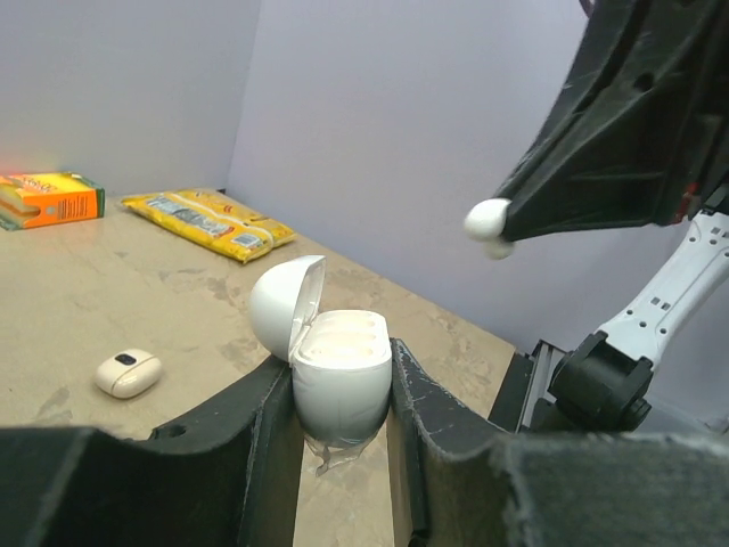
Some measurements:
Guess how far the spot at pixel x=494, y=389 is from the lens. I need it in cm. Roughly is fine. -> 61 centimetres
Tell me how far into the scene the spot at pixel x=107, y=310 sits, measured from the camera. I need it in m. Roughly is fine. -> 0.49 metres
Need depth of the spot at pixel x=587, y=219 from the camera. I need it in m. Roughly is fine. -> 0.20 metres
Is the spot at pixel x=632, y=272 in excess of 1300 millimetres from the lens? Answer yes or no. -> No
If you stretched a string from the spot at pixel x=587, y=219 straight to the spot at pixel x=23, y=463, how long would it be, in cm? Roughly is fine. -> 21 centimetres
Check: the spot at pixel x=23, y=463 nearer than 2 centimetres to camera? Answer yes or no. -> No
